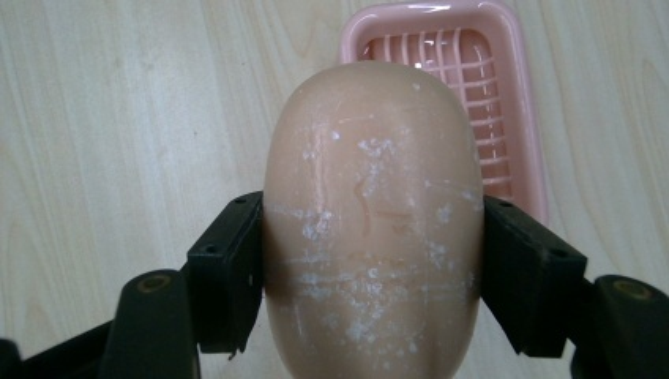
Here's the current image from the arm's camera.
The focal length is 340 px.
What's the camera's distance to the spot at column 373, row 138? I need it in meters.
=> Roughly 0.068 meters
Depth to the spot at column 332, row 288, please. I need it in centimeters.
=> Roughly 6.8 centimeters
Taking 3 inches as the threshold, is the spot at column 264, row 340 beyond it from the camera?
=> Yes
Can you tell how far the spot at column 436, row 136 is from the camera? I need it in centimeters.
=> Roughly 7.0 centimeters
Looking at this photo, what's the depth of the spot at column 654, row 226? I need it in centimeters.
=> Roughly 18.6 centimeters
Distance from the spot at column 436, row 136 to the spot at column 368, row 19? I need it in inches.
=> Roughly 4.2 inches
